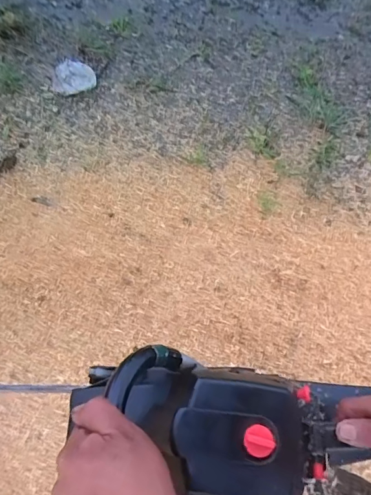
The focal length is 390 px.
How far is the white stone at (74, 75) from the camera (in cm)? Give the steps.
Opposite edges: (52, 77), (96, 77)
Physical span: about 13.5 cm
Apparent span = 96 - 52 = 44 px
Distance from the camera = focal length * physical span / apparent span = 390 * 13.5 / 44 = 119.7 cm
